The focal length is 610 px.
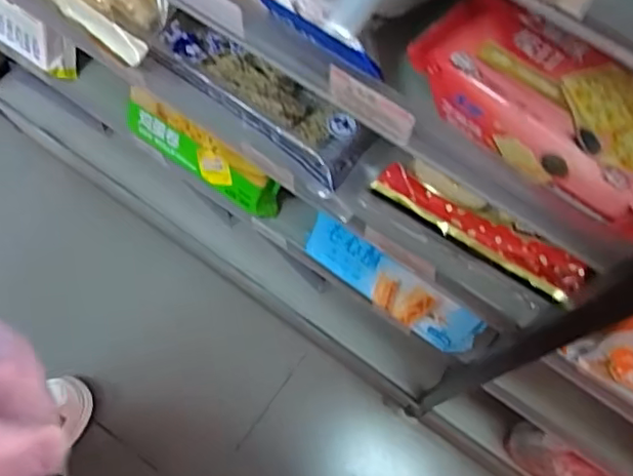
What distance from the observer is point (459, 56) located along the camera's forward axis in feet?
1.02

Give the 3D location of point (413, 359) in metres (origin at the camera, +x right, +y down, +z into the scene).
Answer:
(0.144, 0.181, 0.896)

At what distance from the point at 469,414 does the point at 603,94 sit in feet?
2.25

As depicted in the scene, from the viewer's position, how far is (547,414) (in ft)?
2.17

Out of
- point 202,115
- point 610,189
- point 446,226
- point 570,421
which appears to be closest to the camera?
point 610,189

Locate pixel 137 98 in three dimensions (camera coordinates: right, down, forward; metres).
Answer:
(-0.202, -0.156, 0.704)

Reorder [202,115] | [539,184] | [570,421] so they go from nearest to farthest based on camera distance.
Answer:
[539,184]
[202,115]
[570,421]

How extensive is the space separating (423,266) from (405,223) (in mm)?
39

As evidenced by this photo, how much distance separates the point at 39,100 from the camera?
3.532ft

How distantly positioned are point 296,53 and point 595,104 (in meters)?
0.17

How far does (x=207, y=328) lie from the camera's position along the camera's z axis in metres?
1.07

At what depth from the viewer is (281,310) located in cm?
100.8

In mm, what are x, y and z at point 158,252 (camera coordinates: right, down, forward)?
(-282, 28, 1093)

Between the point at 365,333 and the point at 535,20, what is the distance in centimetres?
68.0

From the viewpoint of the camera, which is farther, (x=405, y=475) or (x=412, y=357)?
(x=405, y=475)

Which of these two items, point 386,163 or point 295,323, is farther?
point 295,323

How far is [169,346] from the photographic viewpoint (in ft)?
3.57

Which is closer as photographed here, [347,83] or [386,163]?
[347,83]

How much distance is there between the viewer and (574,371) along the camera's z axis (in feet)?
1.55

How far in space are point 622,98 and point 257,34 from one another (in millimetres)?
204

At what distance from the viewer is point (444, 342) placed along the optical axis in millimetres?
656

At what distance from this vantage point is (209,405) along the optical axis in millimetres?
1060

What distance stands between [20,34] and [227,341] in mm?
557
